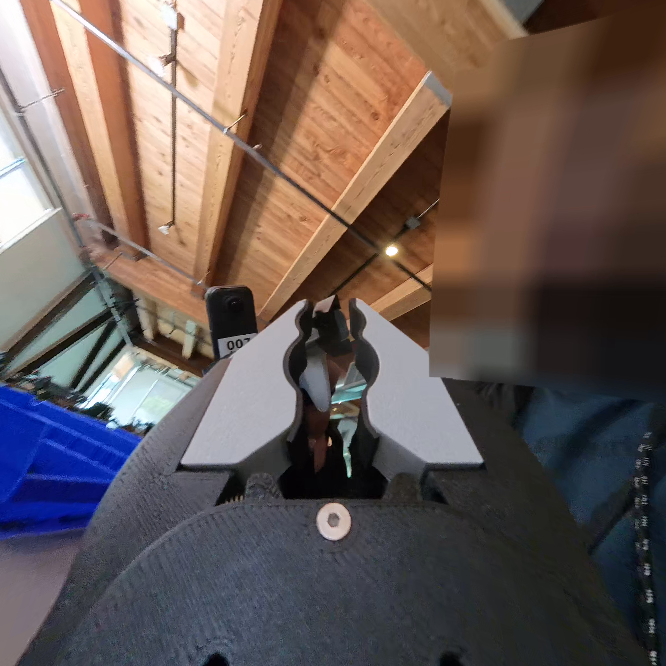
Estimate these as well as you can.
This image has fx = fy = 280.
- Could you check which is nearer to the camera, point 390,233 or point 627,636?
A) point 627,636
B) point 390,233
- A) point 627,636
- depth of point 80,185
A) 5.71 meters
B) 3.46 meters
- B) 3.46 meters
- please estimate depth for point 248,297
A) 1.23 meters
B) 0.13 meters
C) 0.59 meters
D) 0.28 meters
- D) 0.28 meters
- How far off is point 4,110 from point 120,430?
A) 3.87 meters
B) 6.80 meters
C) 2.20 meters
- A) 3.87 meters
